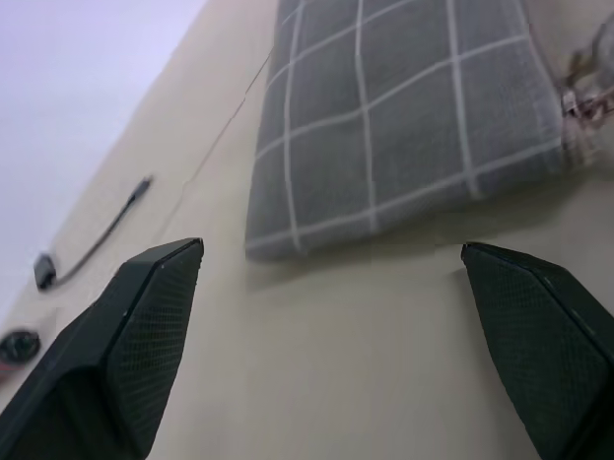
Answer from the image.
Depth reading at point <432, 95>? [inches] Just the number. 4.2
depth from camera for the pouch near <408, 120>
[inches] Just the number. 4.4
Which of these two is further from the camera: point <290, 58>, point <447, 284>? point <290, 58>
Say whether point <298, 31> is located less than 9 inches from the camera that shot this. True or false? true
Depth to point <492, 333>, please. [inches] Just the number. 3.3
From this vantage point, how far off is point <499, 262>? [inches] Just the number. 3.3
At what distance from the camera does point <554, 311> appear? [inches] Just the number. 2.6
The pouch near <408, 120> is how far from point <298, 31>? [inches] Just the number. 3.4
